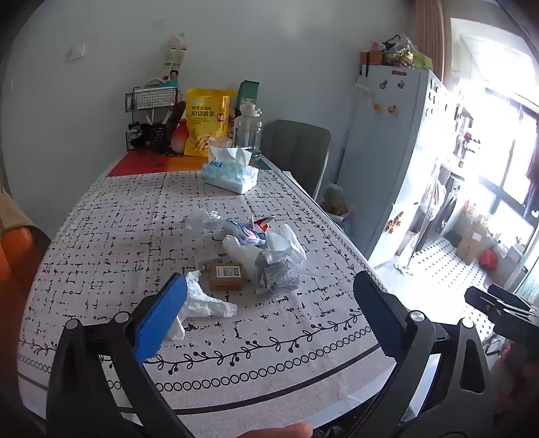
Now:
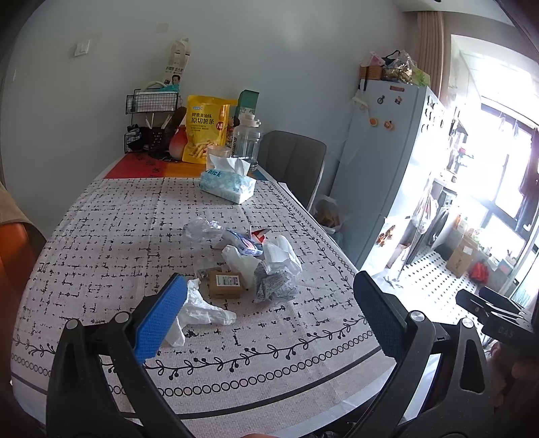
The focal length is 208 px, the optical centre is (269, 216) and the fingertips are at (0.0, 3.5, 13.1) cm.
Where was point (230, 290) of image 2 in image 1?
[231, 282]
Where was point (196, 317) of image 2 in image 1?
[196, 309]
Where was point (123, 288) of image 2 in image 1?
[124, 284]
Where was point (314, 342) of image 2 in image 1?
[318, 333]
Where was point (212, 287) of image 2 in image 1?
[212, 279]
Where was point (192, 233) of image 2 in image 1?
[192, 225]
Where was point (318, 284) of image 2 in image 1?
[323, 273]
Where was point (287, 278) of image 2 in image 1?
[289, 267]
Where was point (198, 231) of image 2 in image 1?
[199, 223]
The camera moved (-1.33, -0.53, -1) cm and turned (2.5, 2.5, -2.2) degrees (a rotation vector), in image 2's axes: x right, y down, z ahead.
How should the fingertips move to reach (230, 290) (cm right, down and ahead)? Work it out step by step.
Same point in image 1: (231, 282)
Lens distortion: small
With the camera's turn undone = (231, 282) rotated by (-2.5, -2.5, 2.2) degrees = (218, 291)
Parallax in x = 218 - 230 = -12 px
Pixels from centre = 218 - 269 = -51 px
Depth = (focal length * move right - pixels from centre * move ahead) / parallax = (208 * (-1.33) - (-51) * (-1)) / (-12) = (-276.64 - 51) / (-12) = -327.64 / (-12) = 27.3 cm
Right of the camera ≈ -5.3 cm
Down from the camera ≈ 10.4 cm
Offset = (right, down, depth) - fingertips = (-5.3, 10.4, 27.3) - (0.0, 3.5, 13.1) = (-5.3, 6.9, 14.2) cm
Would the fingertips close on that exact spot? no
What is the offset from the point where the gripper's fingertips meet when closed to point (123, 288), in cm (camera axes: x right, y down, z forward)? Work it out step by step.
Same point in image 1: (124, 284)
Lens distortion: large, but it has little effect on this depth
With the camera's turn undone = (124, 284) rotated by (-2.5, -2.5, 2.2) degrees = (105, 291)
Parallax in x = 105 - 123 = -18 px
Pixels from centre = 105 - 269 = -164 px
Depth = (focal length * move right - pixels from centre * move ahead) / parallax = (208 * (-1.33) - (-164) * (-1)) / (-18) = (-276.64 - 164) / (-18) = -440.64 / (-18) = 24.5 cm
Right of the camera ≈ -22.3 cm
Down from the camera ≈ 11.1 cm
Offset = (right, down, depth) - fingertips = (-22.3, 11.1, 24.5) - (0.0, 3.5, 13.1) = (-22.3, 7.6, 11.4) cm
Would the fingertips close on that exact spot? no
